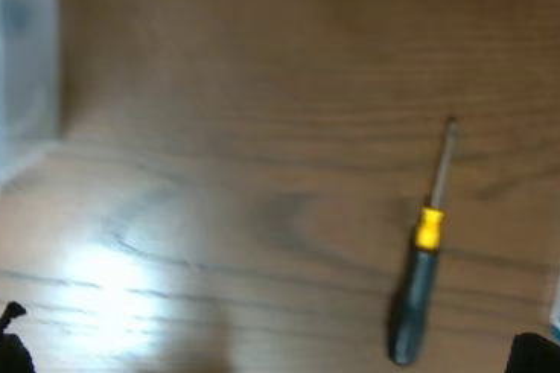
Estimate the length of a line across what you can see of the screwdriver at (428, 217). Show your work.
True span ~ 14.7 cm
Opposite edges: (399, 363), (448, 120)
Span in the image = sqrt((448 - 399)**2 + (363 - 120)**2) = 248 px
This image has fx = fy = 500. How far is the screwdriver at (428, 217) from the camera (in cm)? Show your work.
Depth = focal length * true span / span in the image = 500 * 14.7 / 248 = 29.6 cm
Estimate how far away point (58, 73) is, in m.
0.27
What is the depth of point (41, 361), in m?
0.31
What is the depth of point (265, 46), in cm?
27.1
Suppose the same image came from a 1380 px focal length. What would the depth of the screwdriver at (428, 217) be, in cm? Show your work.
Depth = focal length * true span / span in the image = 1380 * 14.7 / 248 = 81.8 cm
